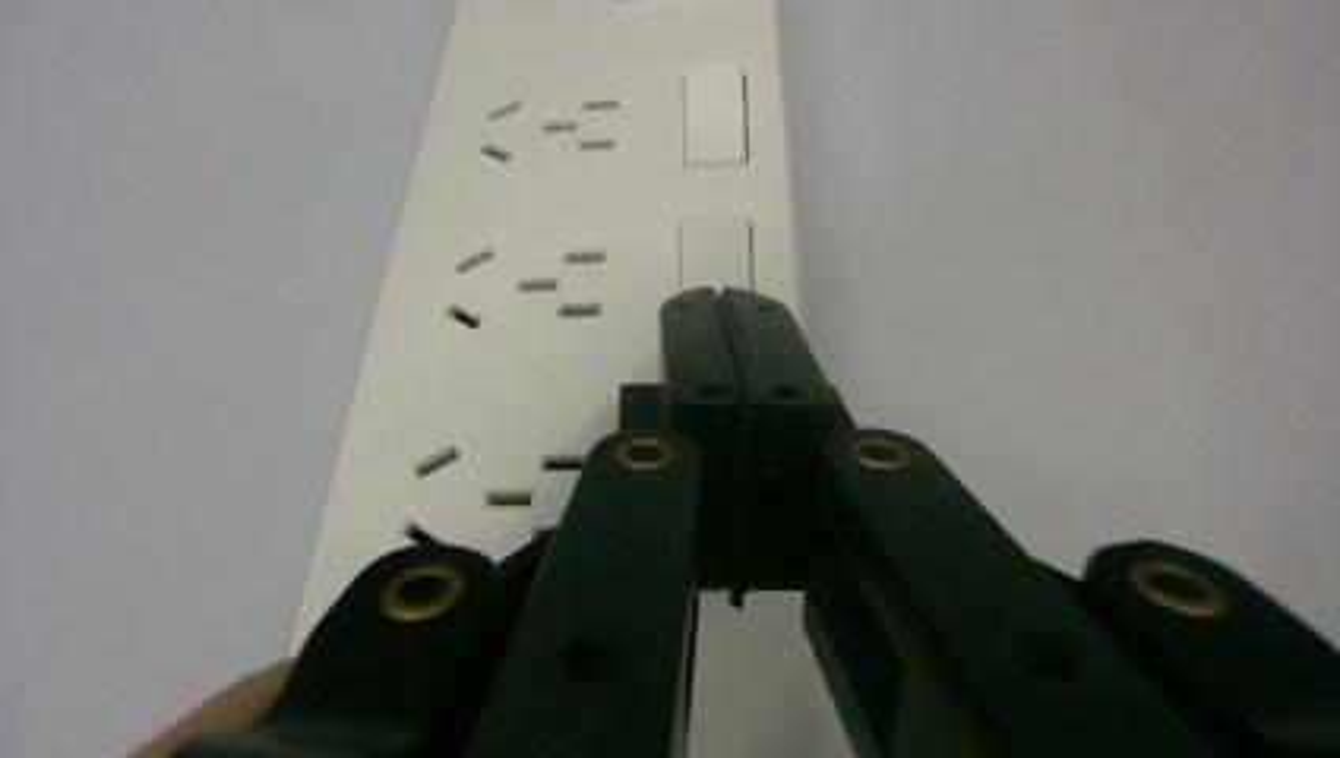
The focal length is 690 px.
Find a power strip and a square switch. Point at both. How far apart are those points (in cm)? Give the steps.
Power strip: at (605, 285), depth ≈ 14.0 cm
Square switch: at (718, 257), depth ≈ 13.8 cm
Gap across the image ≈ 2.4 cm
Depth gap = 14.0 - 13.8 = 0.2 cm
Total distance = √(gap across the image² + depth gap²) = √(2.4² + 0.2²) = 2.4 cm
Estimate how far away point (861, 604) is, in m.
0.074
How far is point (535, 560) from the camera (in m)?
0.073
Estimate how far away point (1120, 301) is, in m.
0.149
